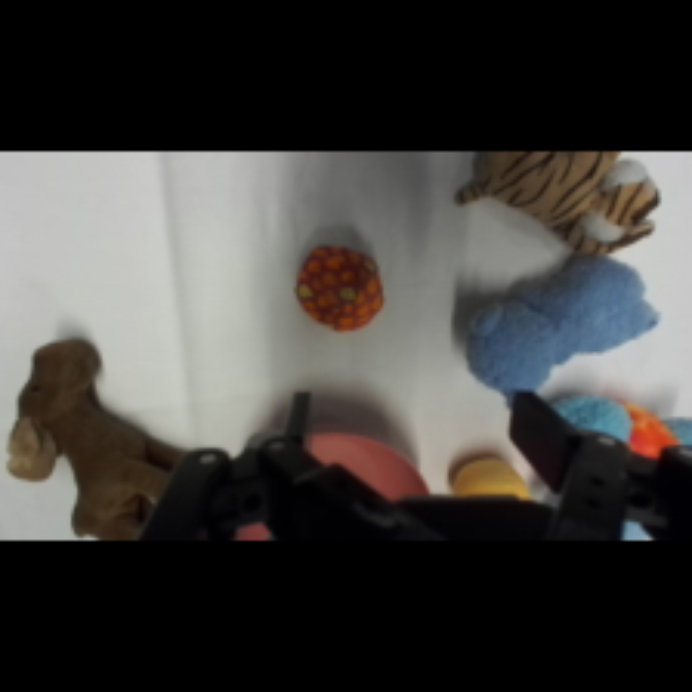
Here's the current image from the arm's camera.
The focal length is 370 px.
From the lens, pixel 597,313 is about 0.286 m away.
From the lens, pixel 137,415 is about 0.352 m away.
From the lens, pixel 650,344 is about 0.351 m away.
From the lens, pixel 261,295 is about 0.325 m away.
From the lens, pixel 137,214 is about 0.304 m away.
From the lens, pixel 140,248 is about 0.312 m away.
